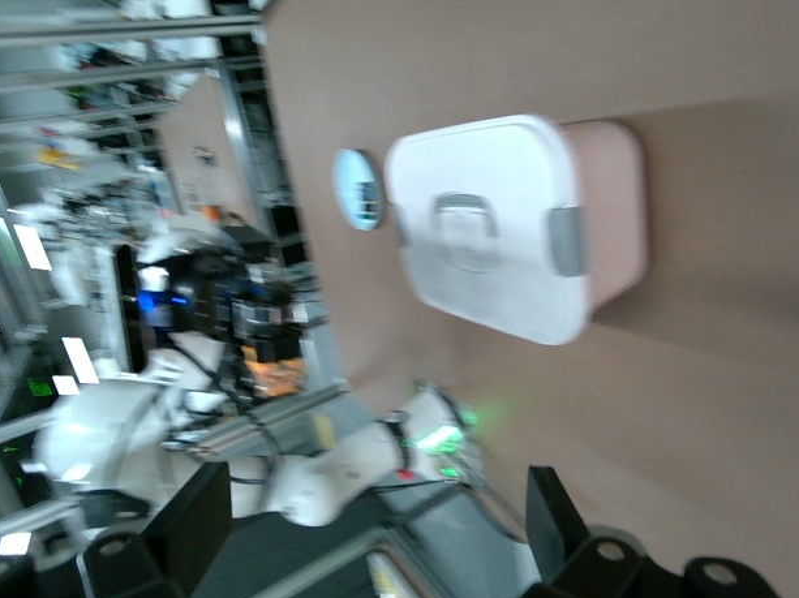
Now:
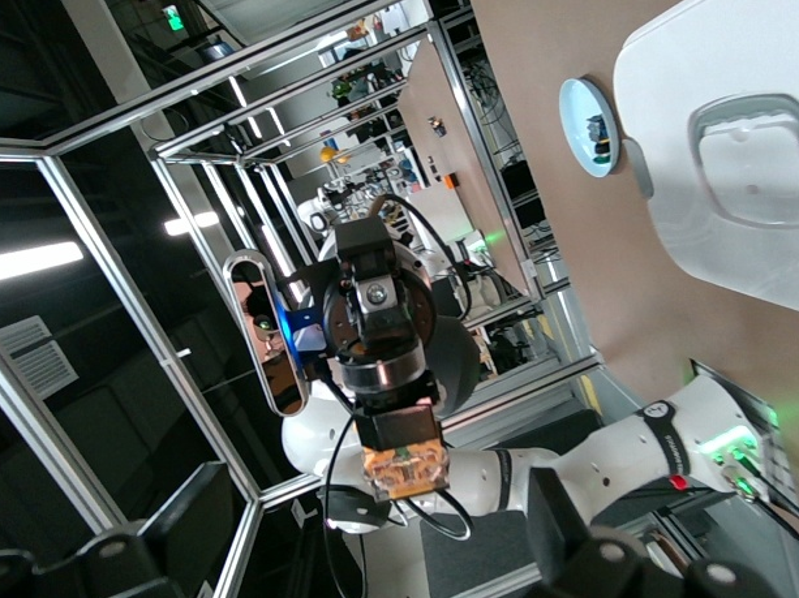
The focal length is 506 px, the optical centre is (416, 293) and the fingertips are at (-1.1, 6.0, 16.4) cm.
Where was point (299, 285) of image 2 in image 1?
[151, 272]
